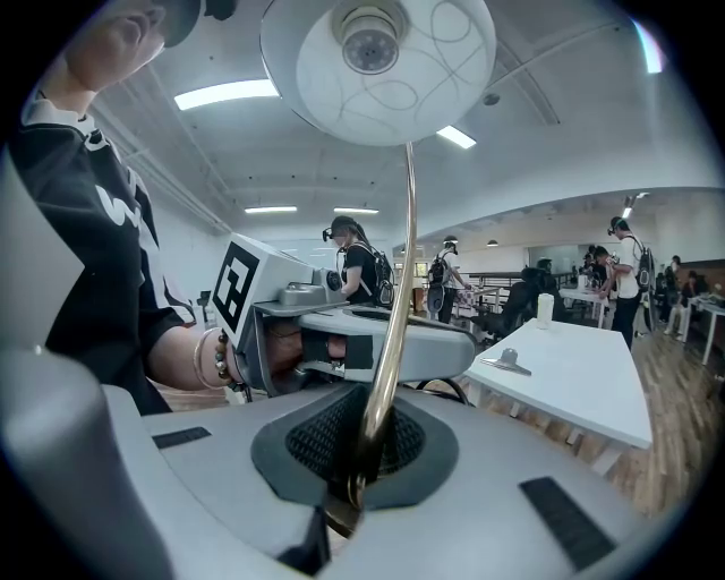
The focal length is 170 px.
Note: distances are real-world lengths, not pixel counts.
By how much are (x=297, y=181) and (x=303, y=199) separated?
84.5cm

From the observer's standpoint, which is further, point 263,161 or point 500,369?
point 263,161

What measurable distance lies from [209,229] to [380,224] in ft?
17.190

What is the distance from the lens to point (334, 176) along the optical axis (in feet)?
12.509

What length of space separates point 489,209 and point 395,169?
2.375 meters

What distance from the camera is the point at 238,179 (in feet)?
10.220

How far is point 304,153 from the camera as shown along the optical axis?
9.277 feet

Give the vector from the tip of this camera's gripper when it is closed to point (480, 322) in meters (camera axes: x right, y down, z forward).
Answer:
(1.446, 0.273, 1.721)

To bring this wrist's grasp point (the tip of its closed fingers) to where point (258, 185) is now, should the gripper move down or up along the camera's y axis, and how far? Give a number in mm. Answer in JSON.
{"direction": "up", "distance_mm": 2871}

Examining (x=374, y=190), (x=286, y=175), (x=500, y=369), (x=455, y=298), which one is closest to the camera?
(x=500, y=369)

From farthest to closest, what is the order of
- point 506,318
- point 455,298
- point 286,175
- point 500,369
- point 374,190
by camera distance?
1. point 374,190
2. point 286,175
3. point 455,298
4. point 506,318
5. point 500,369

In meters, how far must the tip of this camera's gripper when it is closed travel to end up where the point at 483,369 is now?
0.580

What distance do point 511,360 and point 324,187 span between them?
5.155 metres

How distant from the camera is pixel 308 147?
2678mm

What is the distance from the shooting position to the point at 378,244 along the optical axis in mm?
5778

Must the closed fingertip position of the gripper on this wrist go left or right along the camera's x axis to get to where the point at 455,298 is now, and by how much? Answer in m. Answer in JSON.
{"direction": "right", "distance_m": 1.576}

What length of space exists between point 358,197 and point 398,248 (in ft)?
7.073

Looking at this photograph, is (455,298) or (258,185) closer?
(455,298)

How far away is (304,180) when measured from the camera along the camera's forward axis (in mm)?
3806

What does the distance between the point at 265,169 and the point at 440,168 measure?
13.308ft

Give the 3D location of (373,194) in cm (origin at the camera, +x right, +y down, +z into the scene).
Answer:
(34.1, -313.5, 485.1)

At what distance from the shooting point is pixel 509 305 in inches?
57.58

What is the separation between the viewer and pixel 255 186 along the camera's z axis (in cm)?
353.8

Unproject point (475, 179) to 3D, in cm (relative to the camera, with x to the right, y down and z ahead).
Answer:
(228.2, -234.5, 270.4)

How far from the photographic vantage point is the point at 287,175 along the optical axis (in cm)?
345.1

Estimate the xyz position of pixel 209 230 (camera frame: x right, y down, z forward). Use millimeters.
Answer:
(-4132, -1754, 3547)

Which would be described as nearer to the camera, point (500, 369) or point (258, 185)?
point (500, 369)
